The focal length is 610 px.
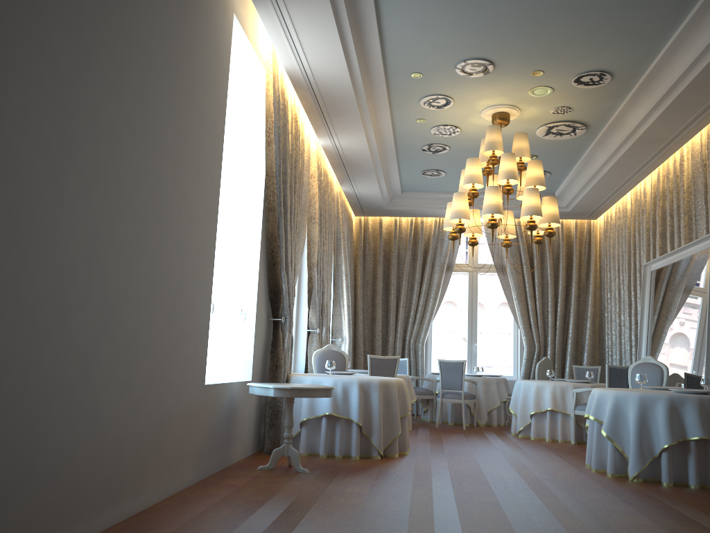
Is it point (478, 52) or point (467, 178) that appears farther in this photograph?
point (467, 178)

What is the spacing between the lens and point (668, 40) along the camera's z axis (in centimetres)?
618

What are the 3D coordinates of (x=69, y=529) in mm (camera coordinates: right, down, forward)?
(-1461, 1344, 3149)

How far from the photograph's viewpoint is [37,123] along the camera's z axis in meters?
2.82

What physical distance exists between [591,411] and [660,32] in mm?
3861

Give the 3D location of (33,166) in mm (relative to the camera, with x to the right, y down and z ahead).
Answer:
(-1461, -455, 2795)

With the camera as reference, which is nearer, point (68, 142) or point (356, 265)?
point (68, 142)

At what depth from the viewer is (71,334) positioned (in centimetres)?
313

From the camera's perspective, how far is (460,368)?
10054mm

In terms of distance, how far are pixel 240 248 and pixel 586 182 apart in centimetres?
636

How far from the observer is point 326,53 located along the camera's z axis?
6194 millimetres

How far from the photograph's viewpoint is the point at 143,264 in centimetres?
389

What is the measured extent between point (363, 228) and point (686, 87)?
24.6ft

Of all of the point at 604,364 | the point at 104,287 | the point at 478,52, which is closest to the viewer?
the point at 104,287

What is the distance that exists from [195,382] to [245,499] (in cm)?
98

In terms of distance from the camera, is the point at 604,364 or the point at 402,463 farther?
the point at 604,364

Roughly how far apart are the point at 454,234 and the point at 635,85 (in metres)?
2.73

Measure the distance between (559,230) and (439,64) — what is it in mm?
6759

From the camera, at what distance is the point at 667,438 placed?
18.6 ft

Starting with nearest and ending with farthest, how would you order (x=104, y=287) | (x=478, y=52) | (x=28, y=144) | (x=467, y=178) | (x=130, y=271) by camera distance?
1. (x=28, y=144)
2. (x=104, y=287)
3. (x=130, y=271)
4. (x=478, y=52)
5. (x=467, y=178)

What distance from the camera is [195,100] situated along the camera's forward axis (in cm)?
469

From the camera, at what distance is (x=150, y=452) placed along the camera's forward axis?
159 inches

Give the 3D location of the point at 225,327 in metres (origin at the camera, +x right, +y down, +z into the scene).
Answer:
(-1.37, 0.64, 6.49)
